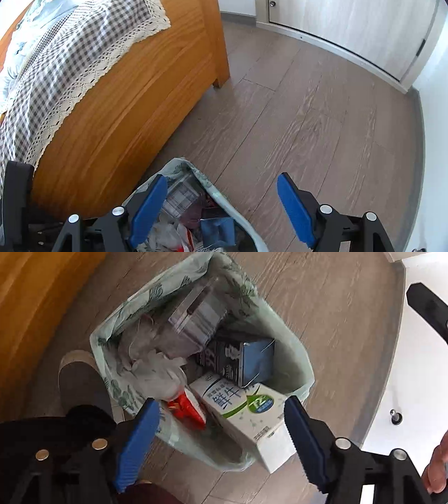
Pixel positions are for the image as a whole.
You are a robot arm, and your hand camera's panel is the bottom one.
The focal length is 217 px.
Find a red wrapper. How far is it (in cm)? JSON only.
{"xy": [188, 408], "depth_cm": 30.6}
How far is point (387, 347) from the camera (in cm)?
72.3
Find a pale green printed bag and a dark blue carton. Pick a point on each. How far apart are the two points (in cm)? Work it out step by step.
Pale green printed bag: pixel (251, 295), depth ~ 26.4 cm
Dark blue carton: pixel (245, 360), depth ~ 27.3 cm
Gap across the image ~ 8.2 cm
Depth gap = 27.3 - 26.4 = 0.9 cm
Distance = sqrt(gap across the image**2 + depth gap**2) = sqrt(8.2**2 + 0.9**2) = 8.2 cm
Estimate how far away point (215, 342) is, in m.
0.323
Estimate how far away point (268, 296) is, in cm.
50.6
